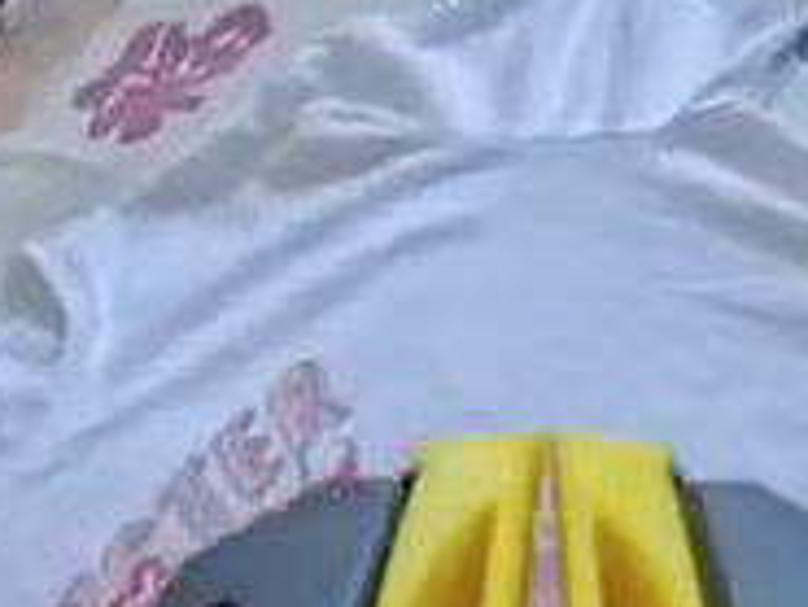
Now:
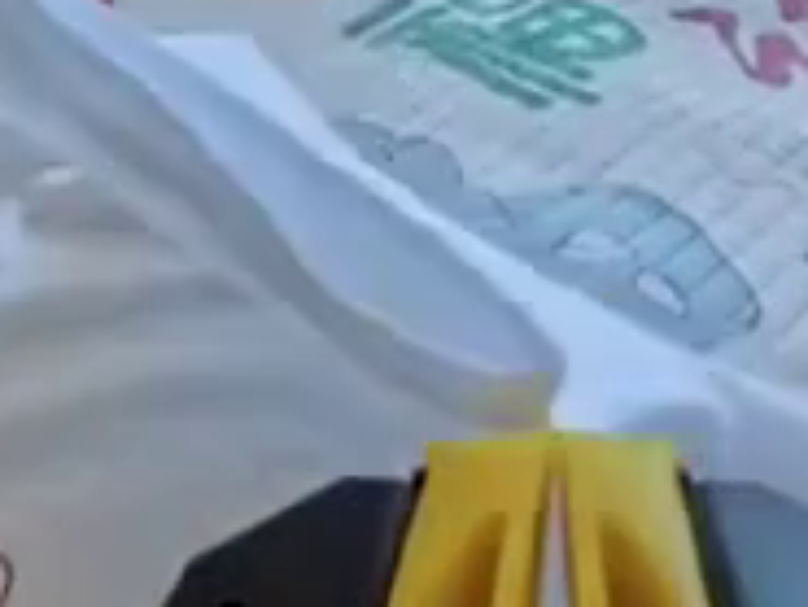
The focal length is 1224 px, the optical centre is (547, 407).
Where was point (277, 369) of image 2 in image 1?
[445, 218]
